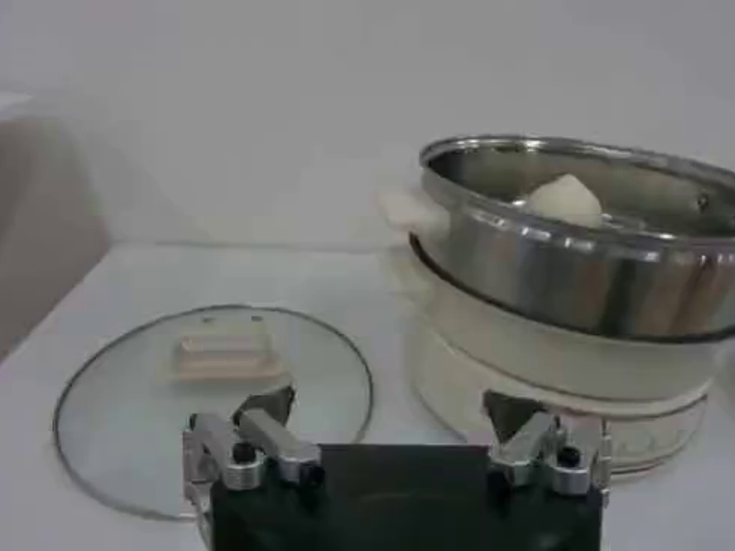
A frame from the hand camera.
Question: camera-to-point at (x=138, y=297) minus camera-to-point at (x=394, y=223)? Reply in plain English.
Answer: Behind the point at (x=394, y=223), at a greater camera distance, sits the point at (x=138, y=297), by 0.248 m.

Question: Give me the range from the camera to the point at (x=527, y=360). Reply in plain English.
Answer: In camera coordinates, the point at (x=527, y=360) has a depth of 0.358 m.

Question: Could you estimate how far the point at (x=518, y=165) is from the camera? Reply in plain English.
Answer: Looking through the camera, the point at (x=518, y=165) is about 0.516 m away.

Question: Is the point at (x=259, y=66) nearer to the camera than the point at (x=451, y=334), or the other way round? Reply in plain English.
Answer: Measured from the camera, the closer of the point at (x=451, y=334) and the point at (x=259, y=66) is the point at (x=451, y=334).

Question: what depth is the point at (x=713, y=358) at
Reply in plain English.
Answer: The point at (x=713, y=358) lies at roughly 0.347 m from the camera.

Question: Using depth, how far is the point at (x=138, y=297) from the point at (x=394, y=223)? Reply in plain English.
Answer: The Euclidean distance from the point at (x=138, y=297) to the point at (x=394, y=223) measures 0.402 m.

